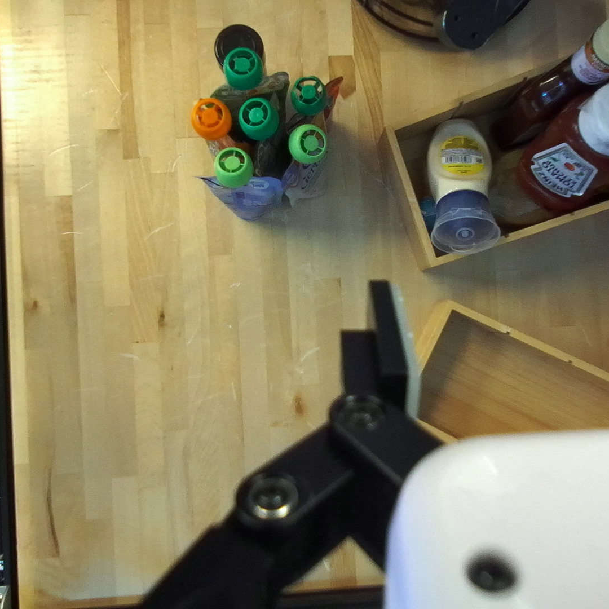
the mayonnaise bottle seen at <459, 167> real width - 5.4 centimeters
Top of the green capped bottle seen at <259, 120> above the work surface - 16.2 centimeters
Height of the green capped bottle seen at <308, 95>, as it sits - 14.8 centimeters
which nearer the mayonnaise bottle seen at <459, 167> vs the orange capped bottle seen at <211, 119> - The orange capped bottle
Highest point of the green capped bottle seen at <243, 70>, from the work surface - 16.1 centimeters
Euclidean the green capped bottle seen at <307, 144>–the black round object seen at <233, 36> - 13.3 centimeters
